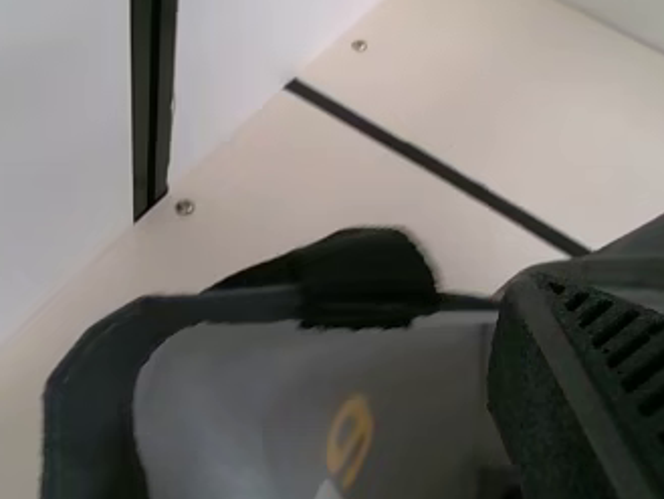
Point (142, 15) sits 426mm from the camera.
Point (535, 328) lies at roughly 105mm from the camera.
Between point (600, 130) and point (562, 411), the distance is 661mm.
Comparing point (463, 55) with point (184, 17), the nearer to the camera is point (184, 17).
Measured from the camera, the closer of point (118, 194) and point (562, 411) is point (562, 411).
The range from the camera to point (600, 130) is 709mm.
